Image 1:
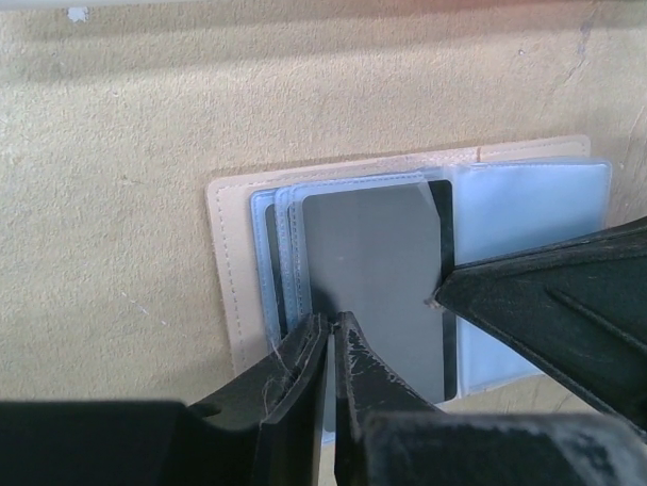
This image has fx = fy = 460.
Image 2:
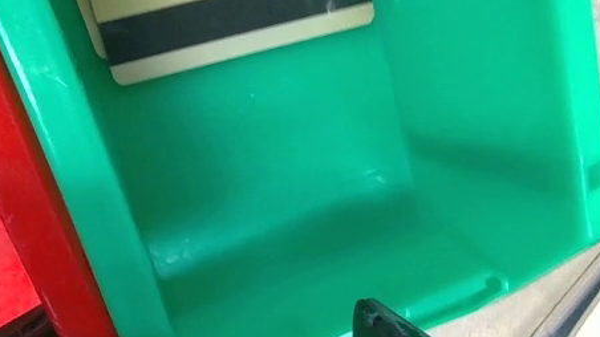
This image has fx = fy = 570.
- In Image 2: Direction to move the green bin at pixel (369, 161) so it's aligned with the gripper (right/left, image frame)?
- Left.
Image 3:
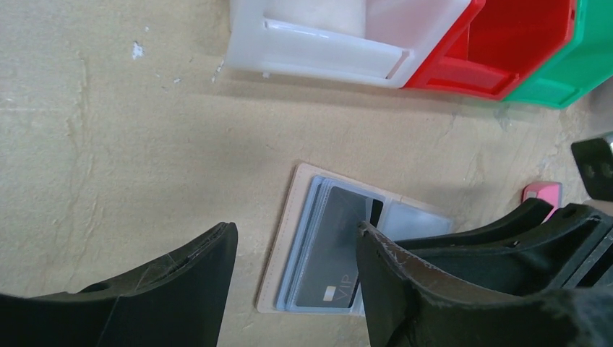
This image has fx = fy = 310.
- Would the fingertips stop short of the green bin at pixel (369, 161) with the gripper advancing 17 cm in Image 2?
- No.
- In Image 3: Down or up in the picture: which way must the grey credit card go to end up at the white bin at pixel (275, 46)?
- Up.
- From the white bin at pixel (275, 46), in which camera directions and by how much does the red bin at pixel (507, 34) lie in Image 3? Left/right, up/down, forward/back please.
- Right: 18.1 cm; up: 5.4 cm; forward: 10.2 cm.
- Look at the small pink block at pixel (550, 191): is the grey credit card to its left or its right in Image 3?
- Left.
